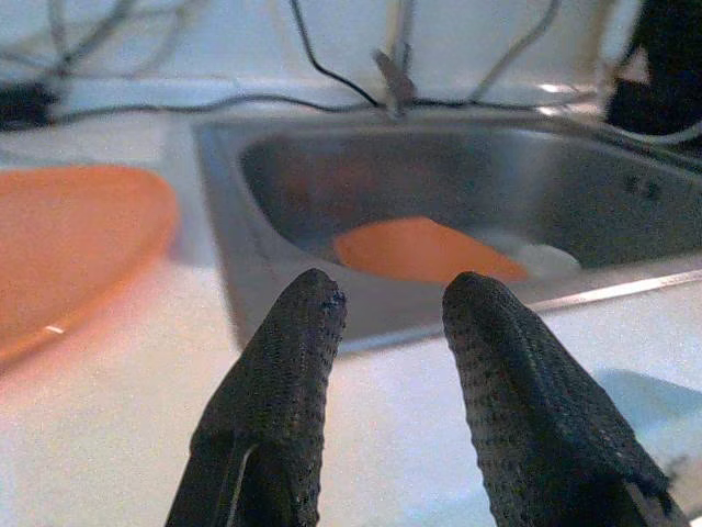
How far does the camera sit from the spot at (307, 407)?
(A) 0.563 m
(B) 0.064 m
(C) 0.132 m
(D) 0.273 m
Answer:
(B) 0.064 m
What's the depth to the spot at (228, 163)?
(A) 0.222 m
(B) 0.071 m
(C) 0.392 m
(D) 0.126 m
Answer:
(C) 0.392 m
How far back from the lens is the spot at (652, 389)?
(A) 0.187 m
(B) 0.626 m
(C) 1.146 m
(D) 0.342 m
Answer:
(A) 0.187 m
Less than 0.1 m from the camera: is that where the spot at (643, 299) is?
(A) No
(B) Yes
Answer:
(A) No
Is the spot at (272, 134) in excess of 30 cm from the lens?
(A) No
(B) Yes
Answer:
(B) Yes
